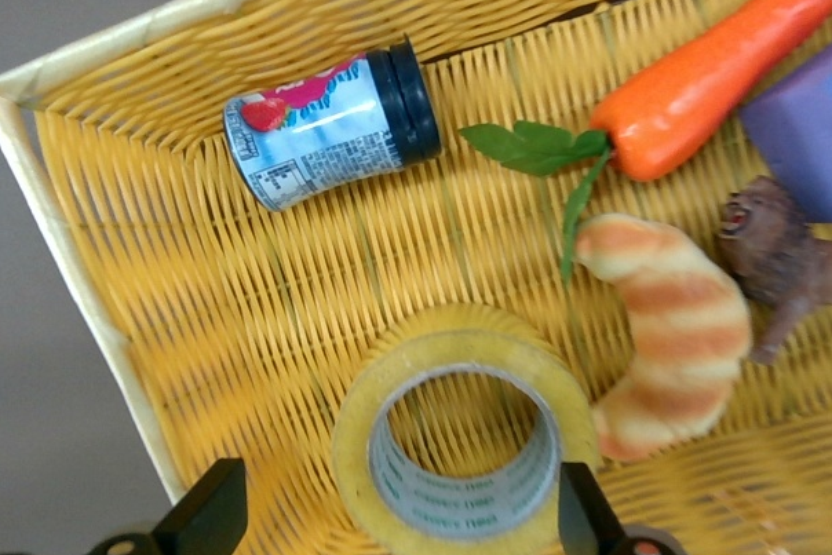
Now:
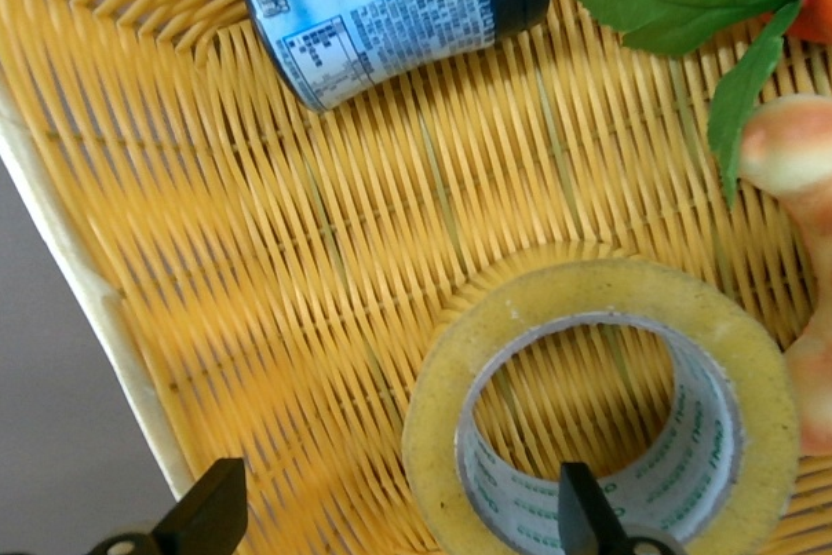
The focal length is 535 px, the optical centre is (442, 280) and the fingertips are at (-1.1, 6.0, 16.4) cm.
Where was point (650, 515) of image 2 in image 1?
[508, 503]
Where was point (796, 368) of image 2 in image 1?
[615, 399]
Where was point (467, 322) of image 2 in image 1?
[376, 368]
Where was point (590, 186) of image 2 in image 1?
[478, 262]
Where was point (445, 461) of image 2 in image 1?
[360, 462]
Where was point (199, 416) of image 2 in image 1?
[183, 427]
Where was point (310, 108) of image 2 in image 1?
[272, 210]
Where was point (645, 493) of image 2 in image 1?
[508, 487]
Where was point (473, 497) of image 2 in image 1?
[379, 488]
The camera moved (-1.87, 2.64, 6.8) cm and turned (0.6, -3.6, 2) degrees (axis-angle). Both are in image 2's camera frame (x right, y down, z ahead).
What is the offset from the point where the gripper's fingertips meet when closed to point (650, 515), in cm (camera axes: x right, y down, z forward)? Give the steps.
In image 1: (508, 503)
Lens distortion: small
Without the rotation = (508, 503) rotated by (-0.6, 3.6, -2) degrees = (551, 509)
Shift in x = 551 - 650 = -99 px
Pixels from centre = 551 - 442 = 109 px
Depth = (focal length * move right - pixels from centre * move ahead) / shift = (535 * (-1.87) - 109 * 6.8) / (-99) = (-1000.45 - 741.2) / (-99) = -1741.65 / (-99) = 17.6 cm
Right of the camera = (x - centre x) * depth / focal length = (650 - 442) * 17.6 / 535 = 6.8 cm
Down from the camera = (y - centre y) * depth / focal length = (515 - 280) * 17.6 / 535 = 7.7 cm
Offset = (right, down, depth) - fingertips = (6.8, 7.7, 17.6) - (-1.1, 6.0, 16.4) = (7.9, 1.7, 1.2) cm
Would closing now pinch that exact spot? no
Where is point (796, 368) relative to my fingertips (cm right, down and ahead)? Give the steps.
In image 1: (615, 399)
Lens distortion: small
Without the rotation = (615, 399) rotated by (-0.6, 3.6, -2) degrees = (658, 401)
Shift in x = 658 - 796 = -138 px
Pixels from centre = 658 - 442 = 216 px
Depth = (focal length * move right - pixels from centre * move ahead) / shift = (535 * (-1.87) - 216 * 6.8) / (-138) = (-1000.45 - 1468.8) / (-138) = -2469.25 / (-138) = 17.9 cm
Right of the camera ~ 12.0 cm
Down from the camera ~ 3.0 cm
Offset = (right, down, depth) - fingertips = (12.0, 3.0, 17.9) - (-1.1, 6.0, 16.4) = (13.1, -3.0, 1.5) cm
Would closing now pinch that exact spot? no
